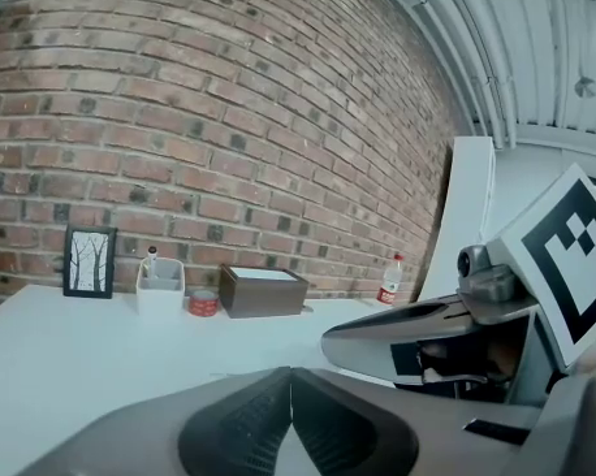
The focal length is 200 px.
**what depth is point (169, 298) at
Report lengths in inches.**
about 12.3 inches

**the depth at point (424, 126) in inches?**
about 38.5 inches

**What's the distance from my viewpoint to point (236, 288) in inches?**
about 15.1 inches

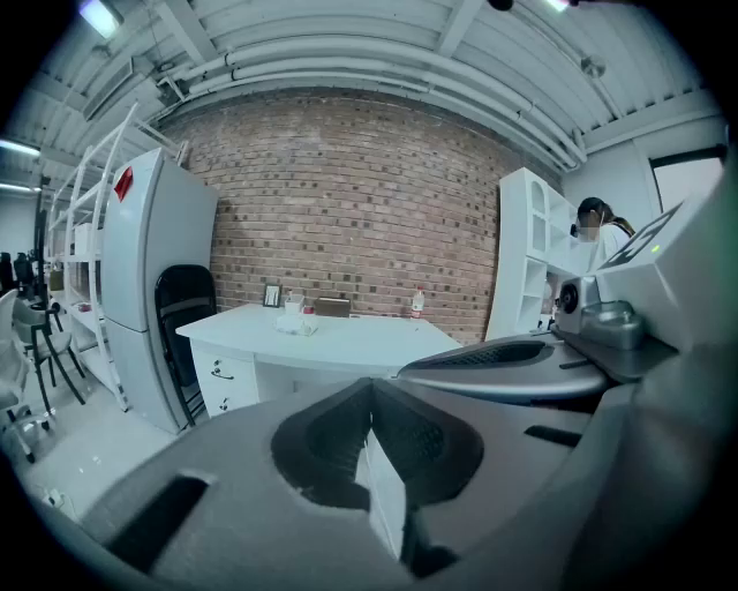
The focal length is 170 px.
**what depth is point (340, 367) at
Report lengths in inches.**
about 20.7 inches

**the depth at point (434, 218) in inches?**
about 43.7 inches

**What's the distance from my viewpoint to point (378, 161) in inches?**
about 40.2 inches

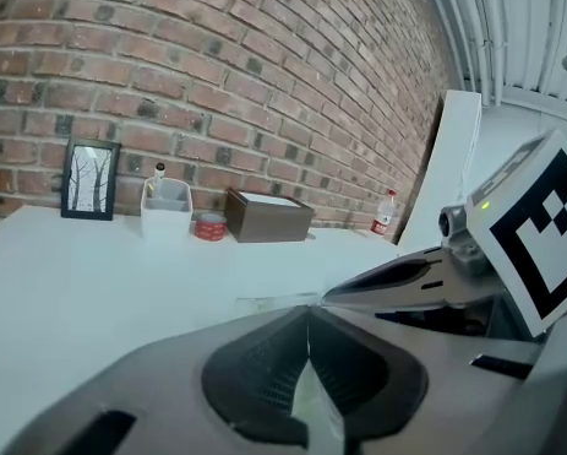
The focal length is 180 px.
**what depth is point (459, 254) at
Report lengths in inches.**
about 3.1 inches

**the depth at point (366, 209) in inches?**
about 34.7 inches

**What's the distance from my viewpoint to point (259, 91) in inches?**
about 15.4 inches

